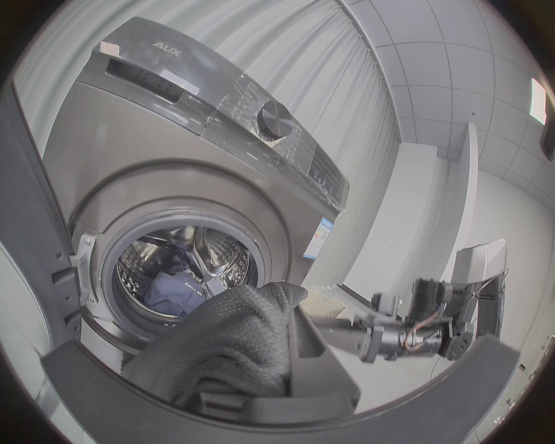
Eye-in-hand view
How much farther into the scene does pixel (341, 126) lie than pixel (168, 260)?

57.3 cm

Estimate the distance between the camera and pixel (388, 229).

206.6 cm

Range to pixel (323, 211)?

35.2 cm

Distance, pixel (341, 126) to pixel (168, 260)?

146.7 cm

